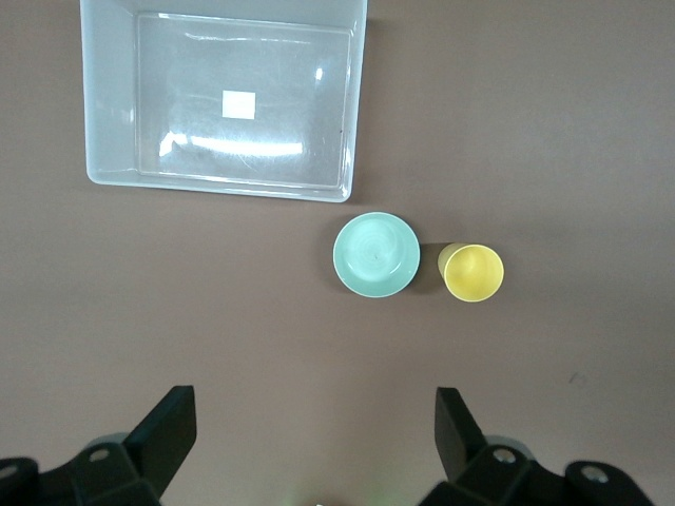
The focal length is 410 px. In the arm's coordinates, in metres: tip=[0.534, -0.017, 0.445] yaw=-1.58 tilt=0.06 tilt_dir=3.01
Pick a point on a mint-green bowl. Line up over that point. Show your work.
Mint-green bowl: pixel (377, 255)
Spot straight below the gripper: (335, 258)
Gap right in the image ≈ 0.061 m
Gap up in the image ≈ 0.000 m
Image right, in the arm's axes = (cos(yaw), sin(yaw)) = (cos(-1.58), sin(-1.58)) = (-0.009, -1.000)
Image up, in the arm's axes = (-sin(yaw), cos(yaw)) = (1.000, -0.009)
Move = gap right * image right + gap up * image up = 0.061 * (-0.009, -1.000) + 0.000 * (1.000, -0.009) = (-0.001, -0.061) m
Goal = tip + move = (0.534, -0.017) + (-0.001, -0.061) = (0.533, -0.078) m
Length of the move = sqrt((-0.001)^2 + (-0.061)^2) = 0.061 m
Lined up to begin with (within 0.02 m)? 0.061 >= 0.02, so no
